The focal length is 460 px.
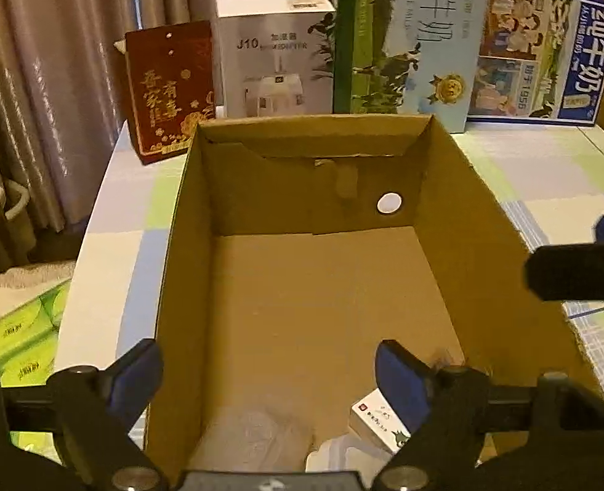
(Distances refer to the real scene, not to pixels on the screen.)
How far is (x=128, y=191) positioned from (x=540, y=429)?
1.694ft

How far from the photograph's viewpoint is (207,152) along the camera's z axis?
387mm

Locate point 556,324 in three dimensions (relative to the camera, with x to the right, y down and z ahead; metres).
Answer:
(0.142, 0.044, 0.224)

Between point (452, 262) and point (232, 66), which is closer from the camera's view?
point (452, 262)

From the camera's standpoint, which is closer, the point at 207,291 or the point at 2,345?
the point at 207,291

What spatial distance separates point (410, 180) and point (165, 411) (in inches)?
12.16

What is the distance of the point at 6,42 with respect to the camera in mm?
1122

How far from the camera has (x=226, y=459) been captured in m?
0.275

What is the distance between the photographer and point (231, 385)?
13.05 inches

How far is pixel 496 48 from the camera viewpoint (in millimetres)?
579

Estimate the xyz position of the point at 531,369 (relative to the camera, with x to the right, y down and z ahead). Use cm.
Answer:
(14.2, 7.6, 25.0)

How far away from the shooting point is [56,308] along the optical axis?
600 mm

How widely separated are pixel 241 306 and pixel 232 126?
153mm

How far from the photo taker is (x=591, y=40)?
566 millimetres

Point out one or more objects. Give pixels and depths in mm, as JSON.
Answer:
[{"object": "cardboard box", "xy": [492, 220], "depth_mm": 299}]

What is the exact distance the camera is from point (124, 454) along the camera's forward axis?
0.213ft

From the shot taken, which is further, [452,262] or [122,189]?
[122,189]

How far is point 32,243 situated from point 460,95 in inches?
57.27
